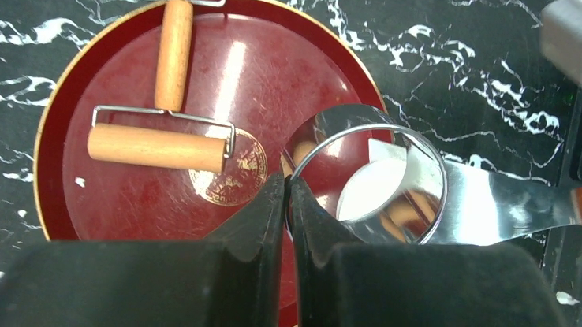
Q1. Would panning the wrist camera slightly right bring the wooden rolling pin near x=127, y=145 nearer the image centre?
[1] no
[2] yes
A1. 1

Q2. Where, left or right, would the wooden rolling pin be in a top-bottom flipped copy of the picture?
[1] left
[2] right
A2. 1

